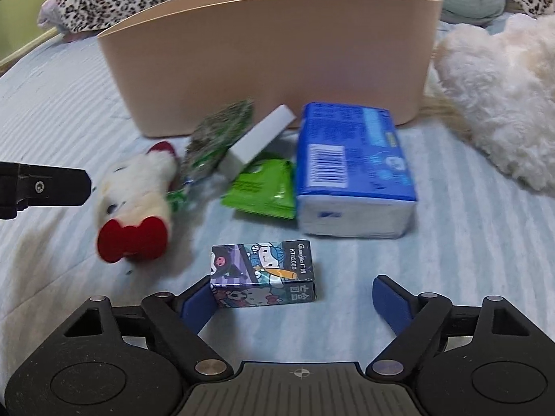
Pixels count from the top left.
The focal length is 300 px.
Relative to the blue tissue pack, tell me if the green packet is right or left in the image. Answer: Left
Taking the shiny snack bag at [216, 138] as the fixed target, in which direction, right or left, must the blue tissue pack travel within the frame? Answer: Left
Which horizontal direction in the frame leads the small cartoon box at [262, 275] to the fluffy cream plush? Answer: Right
To get to the red-and-white plush toy, must the white block at [259, 141] move right or left in the picture? Answer: Left
The green packet remains still. In the picture, must the tan plastic bin at [279, 57] travel down or up to get to it? Answer: Down
The tan plastic bin at [279, 57] doesn't move. Which way, right or left, does the fluffy cream plush need to travel in the image to reach it? Answer: Left
Vertically in the frame, which direction is the small cartoon box at [262, 275] from the fluffy cream plush: down or up? Answer: Down
vertically in the picture, does the small cartoon box at [262, 275] go down or up to reach the shiny snack bag at [216, 138]? Answer: Up
